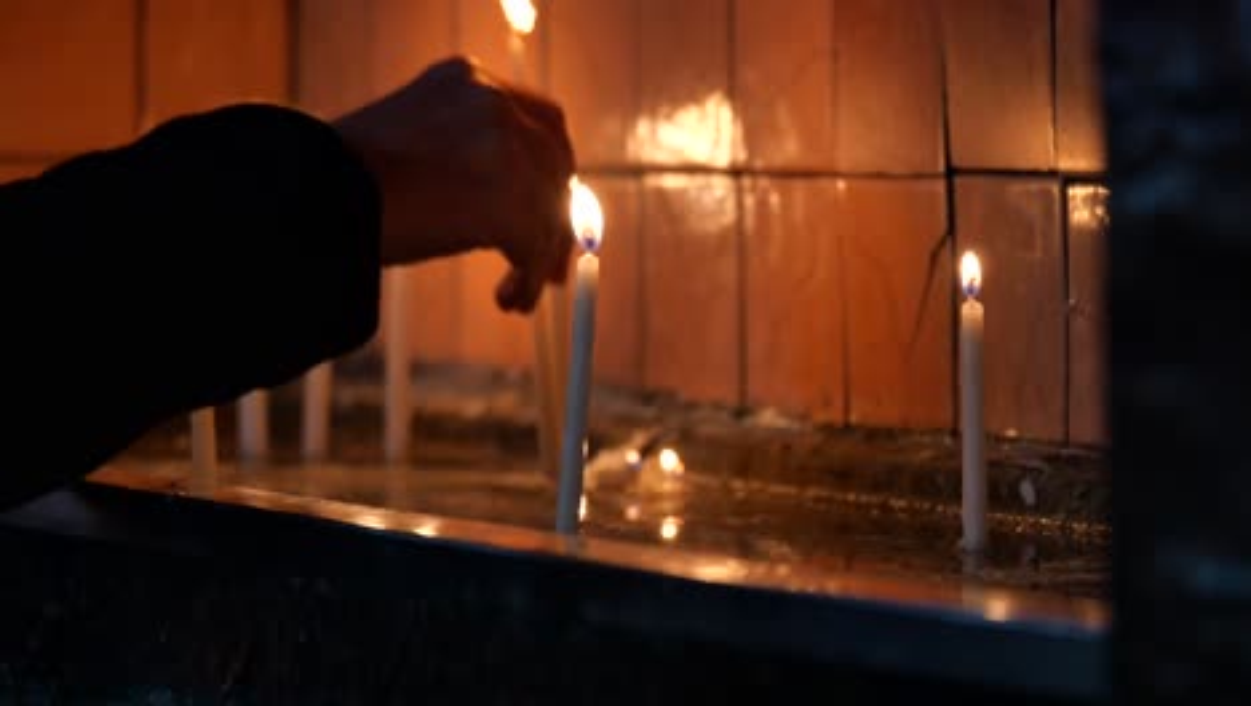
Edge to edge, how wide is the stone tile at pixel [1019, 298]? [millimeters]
Somewhere near 67 mm.

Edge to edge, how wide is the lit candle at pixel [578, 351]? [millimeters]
Somewhere near 11 mm.

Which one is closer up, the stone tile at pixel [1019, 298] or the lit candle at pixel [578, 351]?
The lit candle is the nearer one.

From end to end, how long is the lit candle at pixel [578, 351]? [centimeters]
Somewhere around 17.6 cm.

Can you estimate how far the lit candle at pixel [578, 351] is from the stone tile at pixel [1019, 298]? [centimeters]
My estimate is 37.1 cm.

